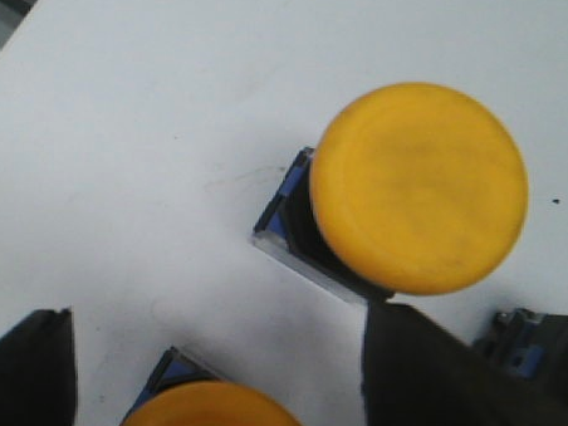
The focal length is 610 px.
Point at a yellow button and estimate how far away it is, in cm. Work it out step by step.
Position in the image: (420, 179)
Edges: (311, 188), (527, 188)
Size in the image = 527 − 311 = 216 px
True size ≈ 3.8 cm
Depth = focal length × true size / size in the image = 610 × 3.8 / 216 = 10.7 cm
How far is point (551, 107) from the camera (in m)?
0.194
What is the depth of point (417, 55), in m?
0.195
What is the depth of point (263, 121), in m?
0.188
